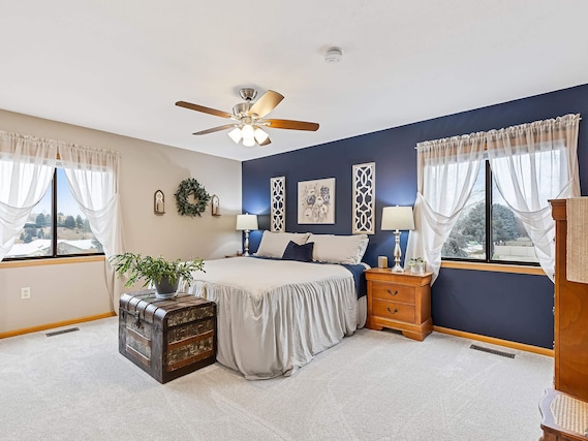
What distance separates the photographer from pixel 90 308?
406cm

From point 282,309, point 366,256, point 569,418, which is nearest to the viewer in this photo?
point 569,418

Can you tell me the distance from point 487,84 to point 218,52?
7.69ft

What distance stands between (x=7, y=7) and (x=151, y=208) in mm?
3100

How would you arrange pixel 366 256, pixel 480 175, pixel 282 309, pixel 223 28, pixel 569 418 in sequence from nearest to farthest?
pixel 569 418
pixel 223 28
pixel 282 309
pixel 480 175
pixel 366 256

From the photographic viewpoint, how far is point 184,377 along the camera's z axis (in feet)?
8.49

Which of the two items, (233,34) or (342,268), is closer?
(233,34)

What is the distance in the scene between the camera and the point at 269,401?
2.26 m

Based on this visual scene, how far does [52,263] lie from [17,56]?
2.41 m

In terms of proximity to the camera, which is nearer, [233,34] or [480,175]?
[233,34]

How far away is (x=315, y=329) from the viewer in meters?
3.11

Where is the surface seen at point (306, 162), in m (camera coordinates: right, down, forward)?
(0.19, -0.93, 5.18)

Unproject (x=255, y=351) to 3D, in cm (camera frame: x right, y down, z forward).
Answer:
(-31, 106, 259)

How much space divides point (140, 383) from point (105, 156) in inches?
118

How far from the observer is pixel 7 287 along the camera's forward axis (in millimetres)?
3436

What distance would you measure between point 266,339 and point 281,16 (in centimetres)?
230

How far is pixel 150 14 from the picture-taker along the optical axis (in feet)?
6.23

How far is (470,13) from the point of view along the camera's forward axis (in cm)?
196

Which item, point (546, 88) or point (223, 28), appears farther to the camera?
point (546, 88)

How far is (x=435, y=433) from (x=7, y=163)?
464 cm

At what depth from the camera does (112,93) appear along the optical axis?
118 inches

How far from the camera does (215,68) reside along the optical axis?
255 cm

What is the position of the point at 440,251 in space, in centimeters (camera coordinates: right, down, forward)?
(166, 35, 374)
